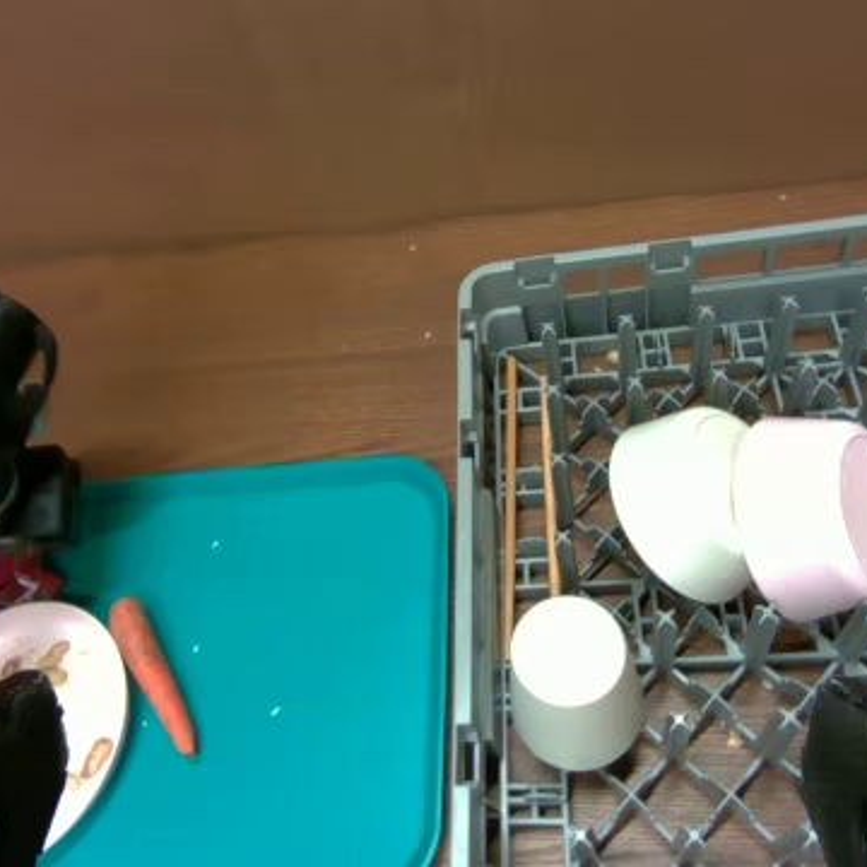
Is the small white cup at (x=574, y=682) sitting left or right of the fingertips? Answer: right
tcp to the small white cup at (x=574, y=682) along the approach axis, how far
Roughly is fine. Answer: around 22 cm
